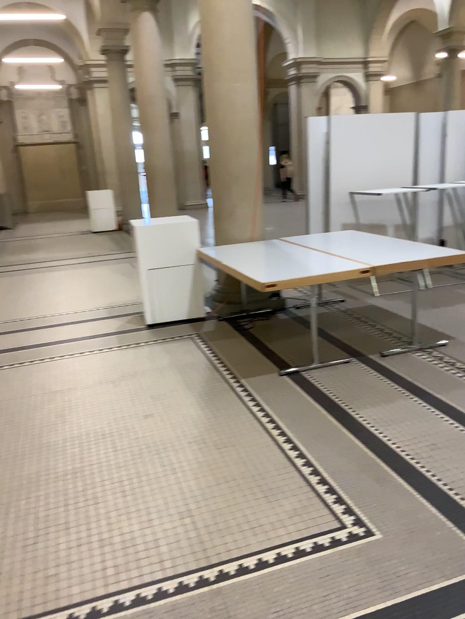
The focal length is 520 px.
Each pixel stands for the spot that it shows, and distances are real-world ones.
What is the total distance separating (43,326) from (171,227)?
5.11 feet

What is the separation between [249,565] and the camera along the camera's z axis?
200cm

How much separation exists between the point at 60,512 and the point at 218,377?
1.60 meters

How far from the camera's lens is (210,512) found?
7.61 feet

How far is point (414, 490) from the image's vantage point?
2367 millimetres

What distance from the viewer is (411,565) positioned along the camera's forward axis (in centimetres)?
194

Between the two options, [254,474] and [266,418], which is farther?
[266,418]

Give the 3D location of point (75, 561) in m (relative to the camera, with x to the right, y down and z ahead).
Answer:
(-0.63, 1.05, 2.09)

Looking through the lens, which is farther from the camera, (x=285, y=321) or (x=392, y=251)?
(x=285, y=321)

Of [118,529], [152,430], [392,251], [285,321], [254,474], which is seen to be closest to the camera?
[118,529]

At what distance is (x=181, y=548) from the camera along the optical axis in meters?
2.11

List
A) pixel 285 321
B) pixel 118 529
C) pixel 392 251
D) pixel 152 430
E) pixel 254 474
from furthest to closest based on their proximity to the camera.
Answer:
pixel 285 321, pixel 392 251, pixel 152 430, pixel 254 474, pixel 118 529

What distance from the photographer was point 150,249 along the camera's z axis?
4875mm

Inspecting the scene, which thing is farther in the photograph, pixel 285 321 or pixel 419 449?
pixel 285 321

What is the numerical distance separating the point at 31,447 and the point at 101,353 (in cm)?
147

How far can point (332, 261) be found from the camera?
3895 millimetres

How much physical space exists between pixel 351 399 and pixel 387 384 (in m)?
0.34

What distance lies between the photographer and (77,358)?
4.28 m

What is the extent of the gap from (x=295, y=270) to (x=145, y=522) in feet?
6.48

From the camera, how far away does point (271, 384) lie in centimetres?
357

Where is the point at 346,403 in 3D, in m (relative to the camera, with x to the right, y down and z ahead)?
(0.72, 0.63, 3.21)

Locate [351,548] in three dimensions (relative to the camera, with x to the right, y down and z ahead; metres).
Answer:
(0.48, 0.99, 2.06)

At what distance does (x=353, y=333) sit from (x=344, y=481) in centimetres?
208
